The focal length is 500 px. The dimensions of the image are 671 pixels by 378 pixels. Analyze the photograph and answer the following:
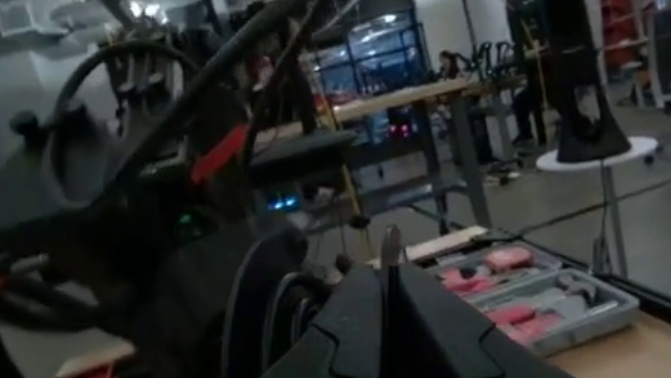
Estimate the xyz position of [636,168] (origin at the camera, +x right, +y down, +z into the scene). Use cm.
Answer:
(219.8, -15.1, 361.5)

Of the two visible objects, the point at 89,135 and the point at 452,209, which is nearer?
the point at 89,135

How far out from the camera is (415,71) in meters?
5.109

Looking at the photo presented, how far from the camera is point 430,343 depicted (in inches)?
2.83

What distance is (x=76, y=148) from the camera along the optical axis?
0.779 ft

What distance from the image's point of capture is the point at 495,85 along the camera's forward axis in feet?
13.319

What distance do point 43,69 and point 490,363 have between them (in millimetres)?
5771

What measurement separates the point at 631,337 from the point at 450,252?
33.0cm

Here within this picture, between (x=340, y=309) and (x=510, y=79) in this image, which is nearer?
(x=340, y=309)

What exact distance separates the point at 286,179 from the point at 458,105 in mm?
2001

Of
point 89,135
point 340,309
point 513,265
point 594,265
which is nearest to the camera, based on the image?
point 340,309

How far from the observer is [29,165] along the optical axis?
233 mm

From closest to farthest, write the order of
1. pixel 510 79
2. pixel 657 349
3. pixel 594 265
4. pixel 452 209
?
1. pixel 657 349
2. pixel 594 265
3. pixel 452 209
4. pixel 510 79

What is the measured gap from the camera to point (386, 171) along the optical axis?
3.615 m

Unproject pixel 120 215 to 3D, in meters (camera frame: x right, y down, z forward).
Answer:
(-0.096, 0.012, 0.224)

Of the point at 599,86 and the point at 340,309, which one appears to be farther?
the point at 599,86

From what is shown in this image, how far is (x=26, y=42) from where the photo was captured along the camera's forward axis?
4.860 metres

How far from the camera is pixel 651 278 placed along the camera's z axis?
2081 mm

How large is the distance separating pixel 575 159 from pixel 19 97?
498.0 centimetres

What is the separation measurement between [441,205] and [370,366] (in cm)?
329.0

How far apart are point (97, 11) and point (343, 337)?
18.380 ft

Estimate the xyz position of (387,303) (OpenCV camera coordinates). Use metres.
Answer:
(0.009, 0.020, 0.087)

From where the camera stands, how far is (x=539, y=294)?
0.572 metres
